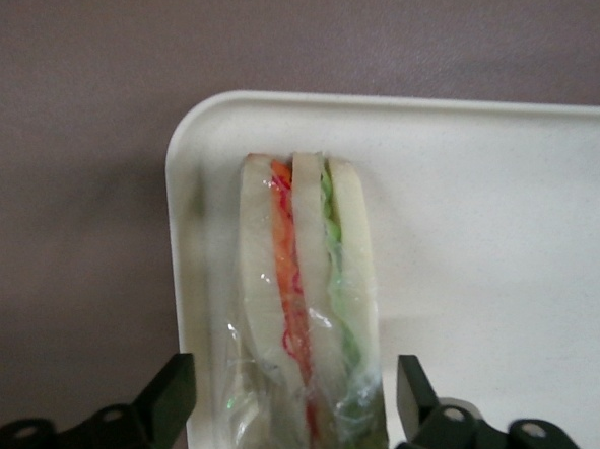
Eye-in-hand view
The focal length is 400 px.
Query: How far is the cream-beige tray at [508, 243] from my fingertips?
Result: Around 113 mm to the cream-beige tray at [508, 243].
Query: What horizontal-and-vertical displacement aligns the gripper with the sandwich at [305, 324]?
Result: Jog 5 mm to the right and 29 mm up.
